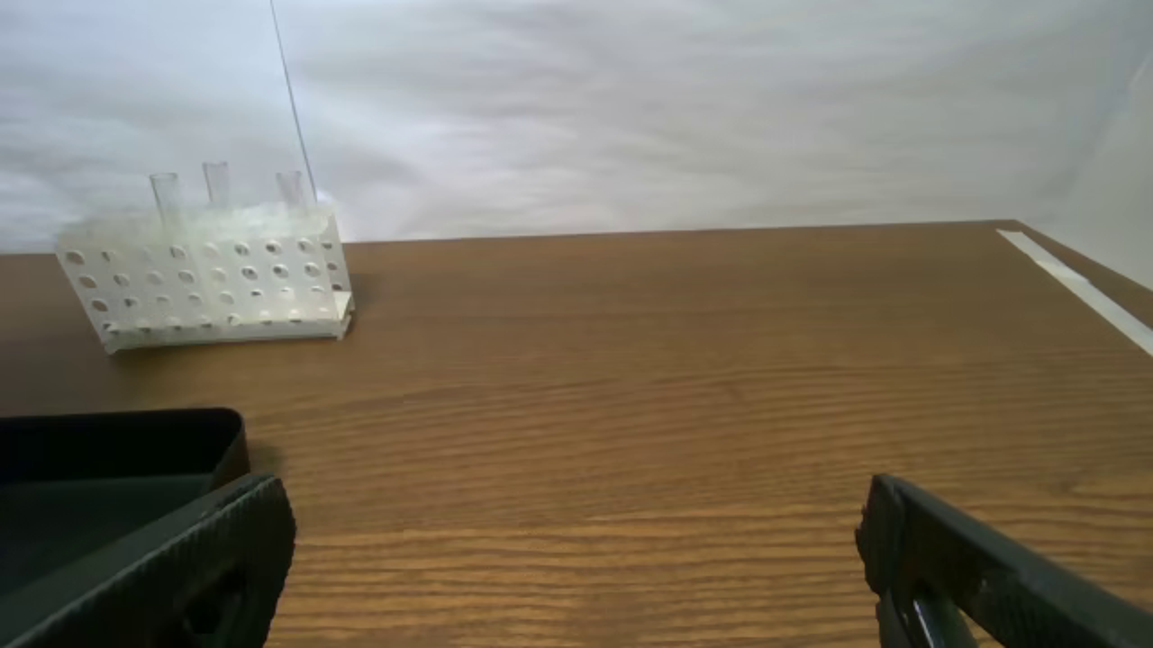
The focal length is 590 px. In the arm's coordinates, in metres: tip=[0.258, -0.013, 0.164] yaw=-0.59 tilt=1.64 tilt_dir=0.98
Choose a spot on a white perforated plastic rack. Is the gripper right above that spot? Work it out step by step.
White perforated plastic rack: pixel (218, 272)
Going straight down, the gripper lands: below the picture
Offset right in the picture ≈ -0.277 m
Offset up in the picture ≈ 0.296 m
Picture right, in the arm's axes = (cos(yaw), sin(yaw)) = (cos(-0.59), sin(-0.59)) = (0.831, -0.556)
Picture up, in the arm's axes = (-sin(yaw), cos(yaw)) = (0.556, 0.831)
Move = offset right × picture right + offset up × picture up = -0.277 × (0.831, -0.556) + 0.296 × (0.556, 0.831) = (-0.066, 0.400) m
Target = tip + move = (0.258, -0.013) + (-0.066, 0.400) = (0.192, 0.387) m
Distance to move = √((-0.066)² + 0.400²) = 0.405 m
Lined up (within 0.02 m)? 0.405 ≥ 0.02, so no
